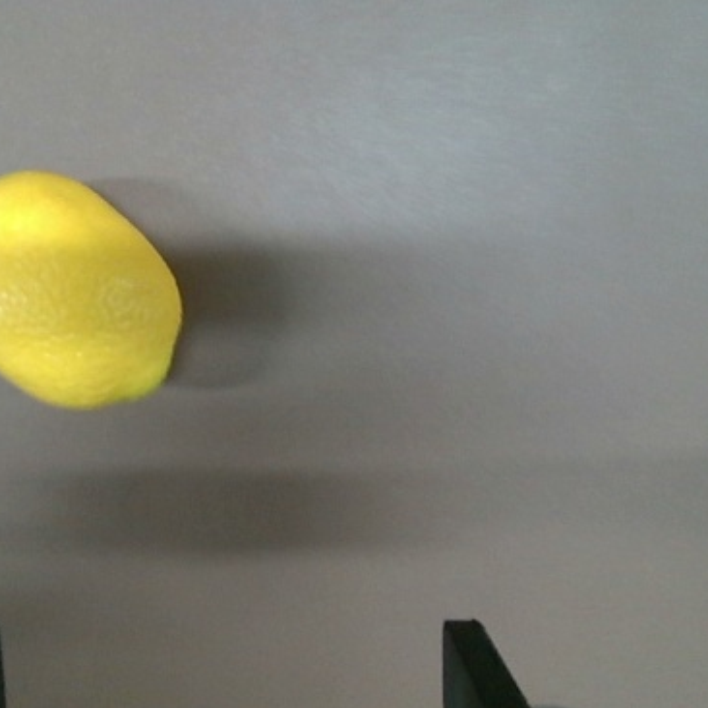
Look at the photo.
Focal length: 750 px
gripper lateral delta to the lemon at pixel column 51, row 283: 4.7 cm left
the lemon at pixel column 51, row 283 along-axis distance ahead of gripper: 4.0 cm
